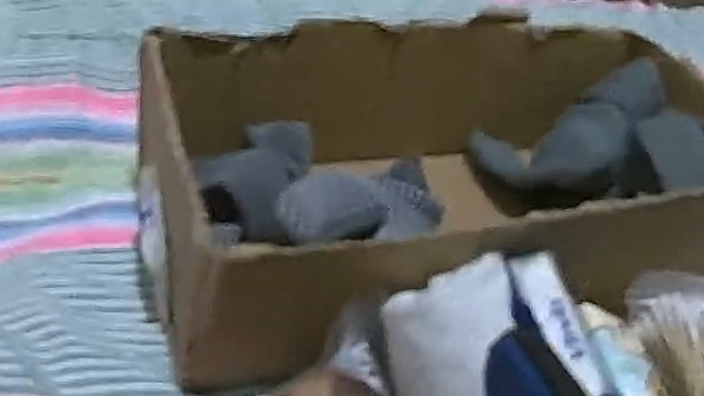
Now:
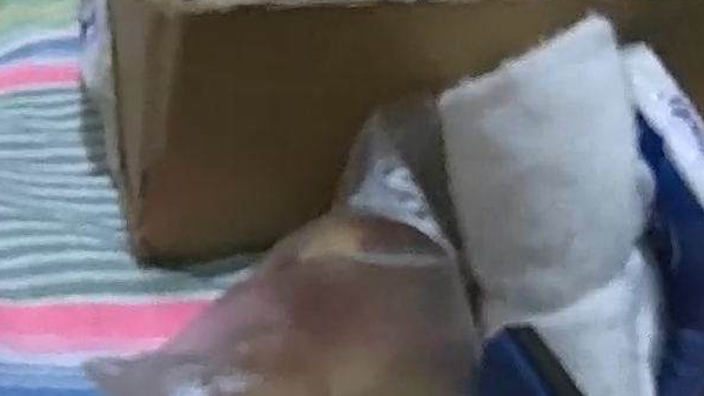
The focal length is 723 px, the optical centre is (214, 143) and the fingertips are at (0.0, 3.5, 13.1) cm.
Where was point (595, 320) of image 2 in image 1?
out of view
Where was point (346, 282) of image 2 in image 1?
out of view
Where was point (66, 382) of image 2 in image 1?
out of view
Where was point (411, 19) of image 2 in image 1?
[370, 254]
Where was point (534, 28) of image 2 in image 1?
[454, 255]
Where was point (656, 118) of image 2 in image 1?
[538, 315]
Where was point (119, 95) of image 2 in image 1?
[172, 281]
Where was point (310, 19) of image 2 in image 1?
[303, 259]
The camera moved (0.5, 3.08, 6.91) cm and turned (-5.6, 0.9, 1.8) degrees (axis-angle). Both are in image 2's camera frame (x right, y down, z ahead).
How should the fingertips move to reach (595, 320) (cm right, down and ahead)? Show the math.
Match in image 1: out of view, so can't triangulate
Depth ~ 10.3 cm
Right of the camera ~ 6.2 cm
Down from the camera ~ 2.9 cm
Offset = (right, down, depth) - fingertips = (6.2, 2.9, 10.3) - (0.0, 3.5, 13.1) = (6.2, -0.6, -2.8) cm
Between the fingers? no
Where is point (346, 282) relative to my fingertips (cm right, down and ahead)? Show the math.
Match in image 1: out of view, so can't triangulate
Depth ~ 11.4 cm
Right of the camera = (x - centre x) * depth / focal length = (346 - 214) * 11.4 / 723 = 2.1 cm
Down from the camera = (y - centre y) * depth / focal length = (282 - 143) * 11.4 / 723 = 2.2 cm
Offset = (right, down, depth) - fingertips = (2.1, 2.2, 11.4) - (0.0, 3.5, 13.1) = (2.1, -1.3, -1.7) cm
Between the fingers? maybe
